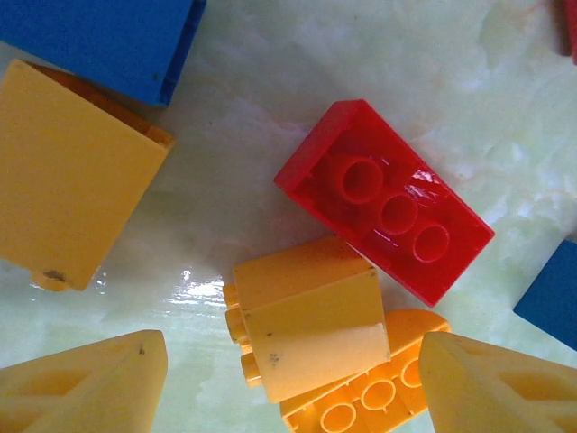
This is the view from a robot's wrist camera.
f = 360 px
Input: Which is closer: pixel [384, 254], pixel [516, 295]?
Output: Pixel [384, 254]
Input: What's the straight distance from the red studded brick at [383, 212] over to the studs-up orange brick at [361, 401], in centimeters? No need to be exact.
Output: 7 cm
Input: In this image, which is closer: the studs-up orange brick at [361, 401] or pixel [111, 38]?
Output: Pixel [111, 38]
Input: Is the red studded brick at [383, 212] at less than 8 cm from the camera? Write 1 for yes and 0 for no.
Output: 0
